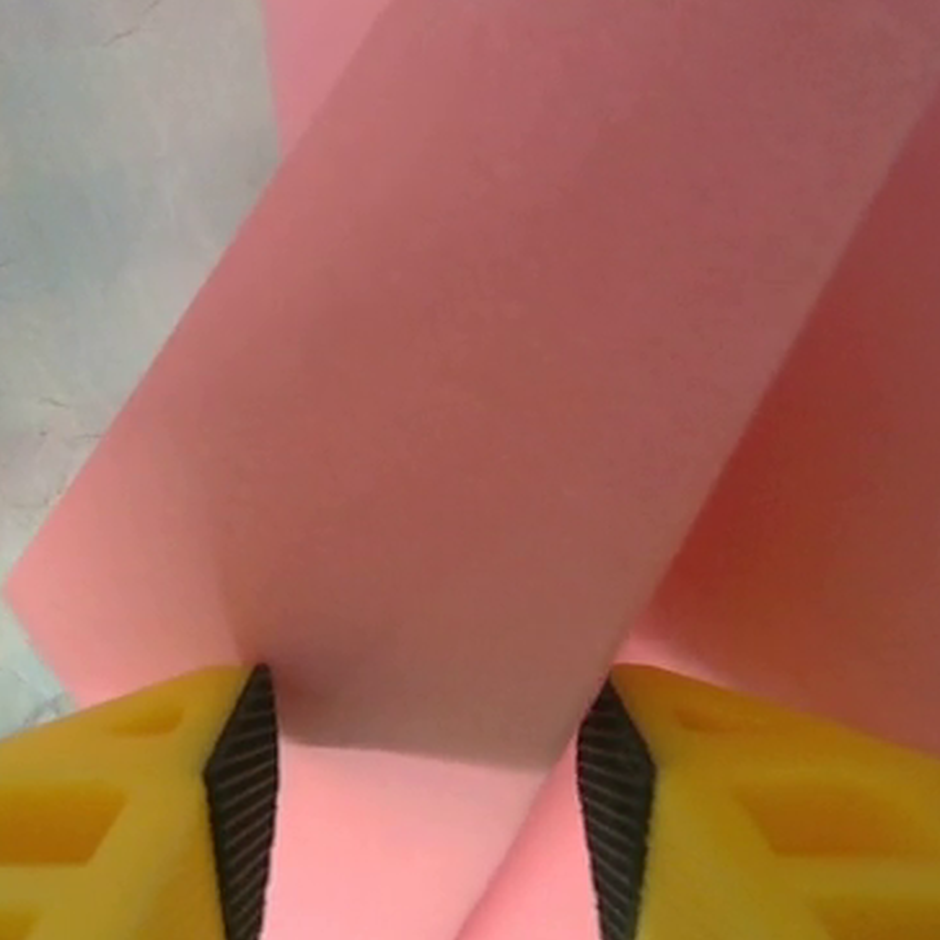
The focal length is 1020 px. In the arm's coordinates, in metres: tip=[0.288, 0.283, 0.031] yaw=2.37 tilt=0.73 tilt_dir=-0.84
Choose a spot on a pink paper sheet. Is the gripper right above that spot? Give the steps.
Pink paper sheet: pixel (431, 431)
Where the gripper would land: (426, 716)
Offset right in the image ≈ -0.001 m
Offset up in the image ≈ 0.028 m
Image right, in the arm's axes = (cos(yaw), sin(yaw)) = (cos(2.37), sin(2.37)) = (-0.717, 0.697)
Image up, in the arm's axes = (-sin(yaw), cos(yaw)) = (-0.697, -0.717)
Move = offset right × image right + offset up × image up = -0.001 × (-0.717, 0.697) + 0.028 × (-0.697, -0.717) = (-0.019, -0.021) m
Target = tip + move = (0.288, 0.283) + (-0.019, -0.021) = (0.269, 0.262) m
Length of the move = √((-0.019)² + (-0.021)²) = 0.028 m
Lined up (within 0.02 m)? 0.028 ≥ 0.02, so no
